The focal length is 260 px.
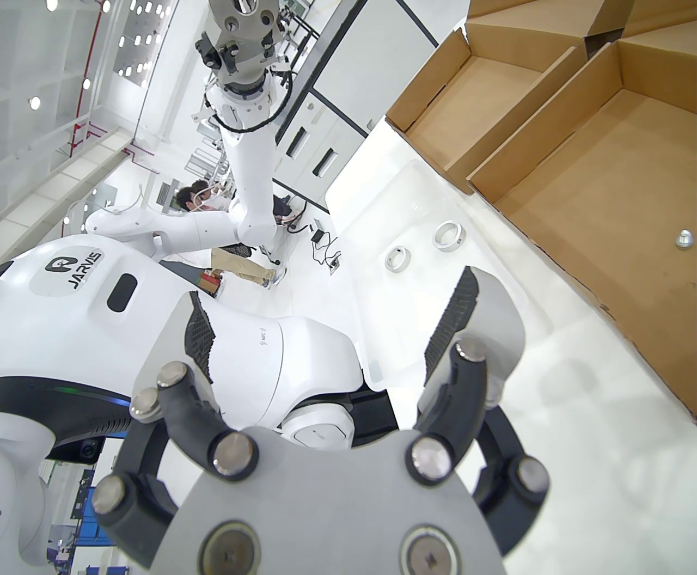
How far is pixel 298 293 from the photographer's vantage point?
235.8cm

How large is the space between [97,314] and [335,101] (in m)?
0.912

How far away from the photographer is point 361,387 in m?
0.555

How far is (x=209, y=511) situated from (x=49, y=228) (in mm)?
6994

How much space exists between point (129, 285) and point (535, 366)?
0.529 m

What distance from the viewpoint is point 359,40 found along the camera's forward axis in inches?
29.51

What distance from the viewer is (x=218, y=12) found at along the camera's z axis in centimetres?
20.3

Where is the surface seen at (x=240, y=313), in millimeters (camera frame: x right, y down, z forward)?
(-186, 67, 507)

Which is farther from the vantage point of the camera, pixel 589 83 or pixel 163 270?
pixel 163 270

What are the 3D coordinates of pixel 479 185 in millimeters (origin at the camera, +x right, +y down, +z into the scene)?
(194, -127, 341)

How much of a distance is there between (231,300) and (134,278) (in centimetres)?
390.8

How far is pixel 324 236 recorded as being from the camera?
2226 millimetres

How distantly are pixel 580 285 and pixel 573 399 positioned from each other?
0.112m

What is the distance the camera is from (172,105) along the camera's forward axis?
5.632 metres

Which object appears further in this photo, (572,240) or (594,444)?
(572,240)

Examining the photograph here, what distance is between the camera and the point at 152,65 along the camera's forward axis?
521.2 cm

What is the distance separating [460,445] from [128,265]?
46.9 centimetres

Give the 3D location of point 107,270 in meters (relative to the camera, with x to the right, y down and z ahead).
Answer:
(-0.310, -0.013, 0.344)

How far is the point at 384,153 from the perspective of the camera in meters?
0.670

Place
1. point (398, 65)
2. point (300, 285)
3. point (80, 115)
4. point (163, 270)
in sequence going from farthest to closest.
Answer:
point (80, 115)
point (300, 285)
point (398, 65)
point (163, 270)

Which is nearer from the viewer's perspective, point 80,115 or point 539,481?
point 539,481

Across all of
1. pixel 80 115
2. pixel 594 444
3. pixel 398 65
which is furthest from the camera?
pixel 80 115

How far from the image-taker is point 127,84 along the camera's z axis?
17.504 ft
